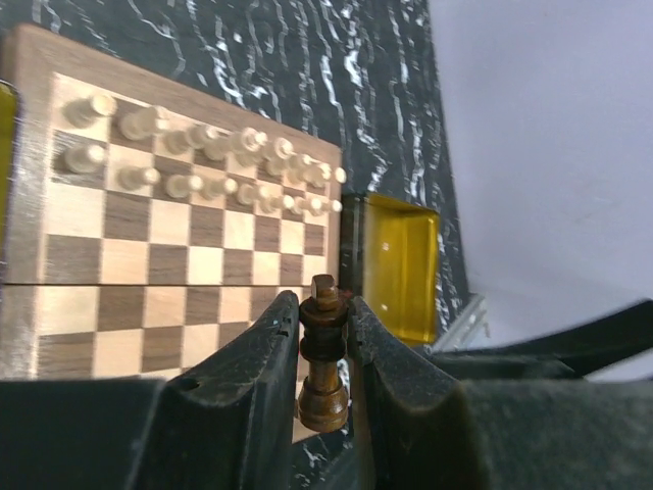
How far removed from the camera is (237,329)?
35.0 cm

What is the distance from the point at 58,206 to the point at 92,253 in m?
0.03

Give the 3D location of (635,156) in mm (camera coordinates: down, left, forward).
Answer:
(-122, -427, 603)

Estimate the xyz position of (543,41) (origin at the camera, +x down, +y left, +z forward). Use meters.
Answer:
(-0.288, -0.307, 0.620)

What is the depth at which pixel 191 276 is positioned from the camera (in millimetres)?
317

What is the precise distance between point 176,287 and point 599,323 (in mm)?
260

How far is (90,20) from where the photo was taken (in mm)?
289

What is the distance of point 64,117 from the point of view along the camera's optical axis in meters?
0.25

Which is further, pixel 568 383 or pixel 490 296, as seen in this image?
pixel 490 296

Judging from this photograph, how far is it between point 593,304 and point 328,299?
71.9cm

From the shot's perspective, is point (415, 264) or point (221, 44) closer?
point (221, 44)

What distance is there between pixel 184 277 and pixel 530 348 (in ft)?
0.74

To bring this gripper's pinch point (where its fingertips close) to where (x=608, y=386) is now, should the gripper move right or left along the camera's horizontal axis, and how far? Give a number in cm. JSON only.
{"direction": "right", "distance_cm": 2.3}

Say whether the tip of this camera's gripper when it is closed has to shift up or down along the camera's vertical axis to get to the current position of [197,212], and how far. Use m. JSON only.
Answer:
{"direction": "up", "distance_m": 0.042}

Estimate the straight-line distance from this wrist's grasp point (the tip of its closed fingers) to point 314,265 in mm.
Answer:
275

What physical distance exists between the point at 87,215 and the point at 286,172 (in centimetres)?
17.7

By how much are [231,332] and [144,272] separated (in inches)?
3.44

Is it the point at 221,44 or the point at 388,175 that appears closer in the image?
the point at 221,44

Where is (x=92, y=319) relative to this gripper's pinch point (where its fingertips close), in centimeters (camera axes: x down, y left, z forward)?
(2.5, 13.9, 11.5)

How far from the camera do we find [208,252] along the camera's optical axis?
32.9cm

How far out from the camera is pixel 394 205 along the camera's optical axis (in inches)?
21.25

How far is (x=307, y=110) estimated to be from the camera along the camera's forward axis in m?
0.46

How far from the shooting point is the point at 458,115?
2.379ft

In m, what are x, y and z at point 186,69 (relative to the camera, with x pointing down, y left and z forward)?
(-0.137, 0.110, 0.345)

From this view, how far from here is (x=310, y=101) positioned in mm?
459

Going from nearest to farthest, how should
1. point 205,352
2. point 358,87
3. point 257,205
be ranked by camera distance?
point 205,352, point 257,205, point 358,87

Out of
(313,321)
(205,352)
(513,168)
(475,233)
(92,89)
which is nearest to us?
(313,321)
